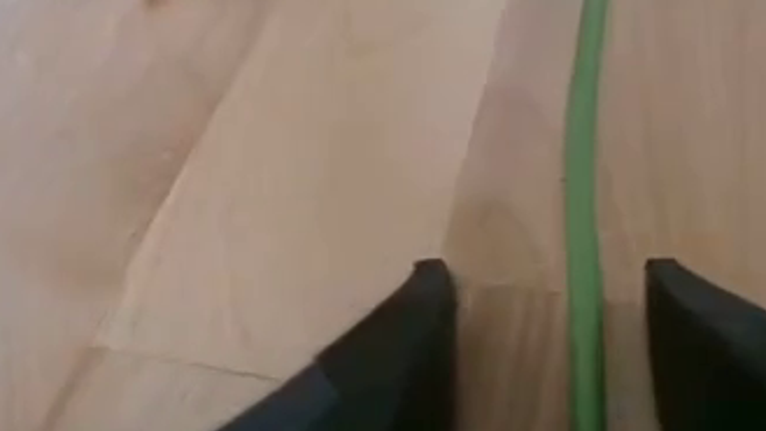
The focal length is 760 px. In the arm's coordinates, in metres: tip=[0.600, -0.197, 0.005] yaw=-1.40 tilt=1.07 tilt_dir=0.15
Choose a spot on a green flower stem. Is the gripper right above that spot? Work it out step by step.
Green flower stem: pixel (587, 147)
Where the gripper would land: (543, 307)
Gap right in the image ~ 0.008 m
Gap up in the image ~ 0.025 m
Image right, in the arm's axes = (cos(yaw), sin(yaw)) = (cos(-1.40), sin(-1.40)) = (0.170, -0.985)
Image up, in the arm's axes = (-sin(yaw), cos(yaw)) = (0.985, 0.170)
Move = gap right * image right + gap up * image up = 0.008 * (0.170, -0.985) + 0.025 * (0.985, 0.170) = (0.026, -0.004) m
Target = tip + move = (0.600, -0.197) + (0.026, -0.004) = (0.626, -0.201) m
Length of the move = sqrt(0.026**2 + (-0.004)**2) = 0.026 m
Lined up (within 0.02 m)? 0.026 >= 0.02, so no
